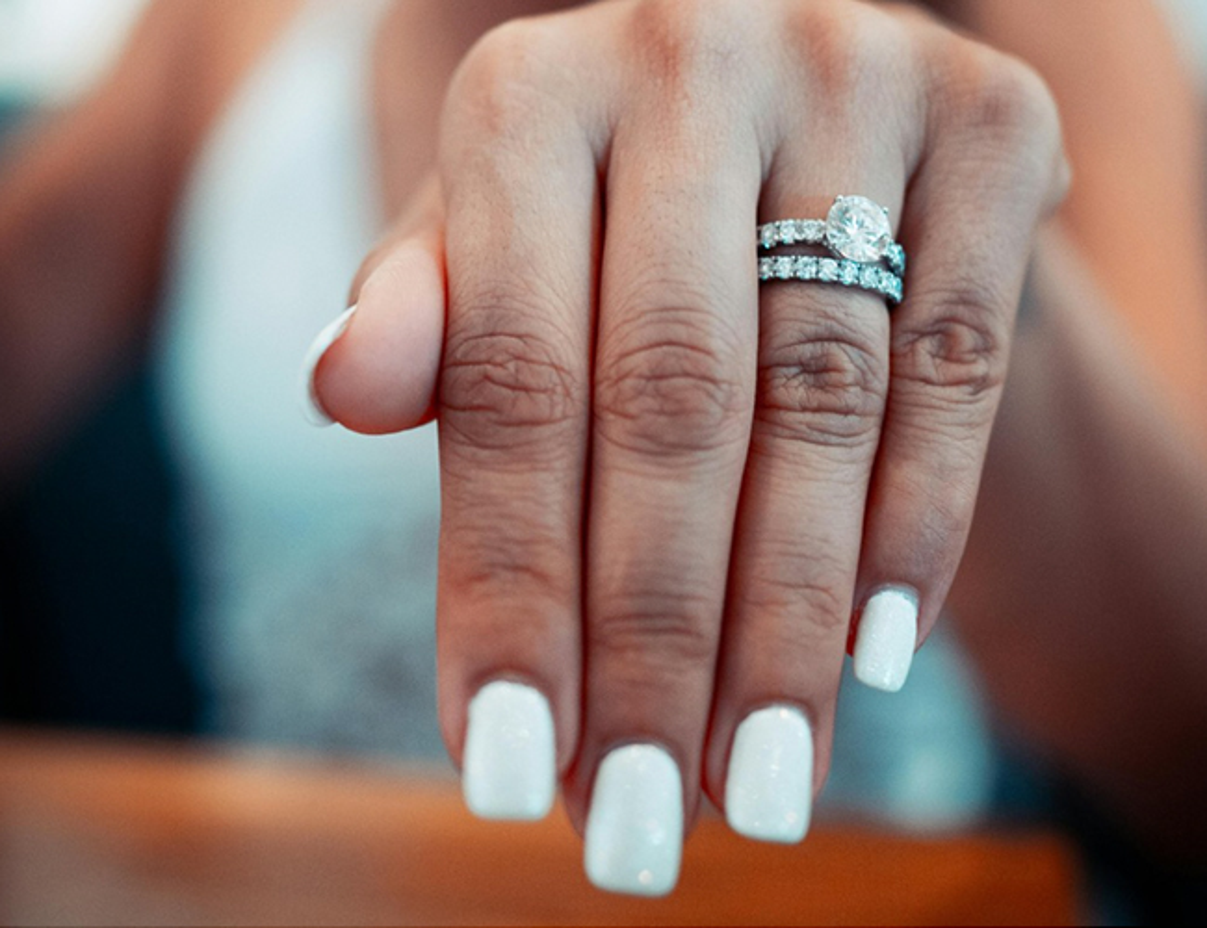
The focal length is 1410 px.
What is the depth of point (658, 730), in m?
0.163
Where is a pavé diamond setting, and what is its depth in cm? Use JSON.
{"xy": [845, 247], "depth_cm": 17.1}
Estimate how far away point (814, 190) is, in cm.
17.5
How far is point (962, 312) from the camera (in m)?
0.177
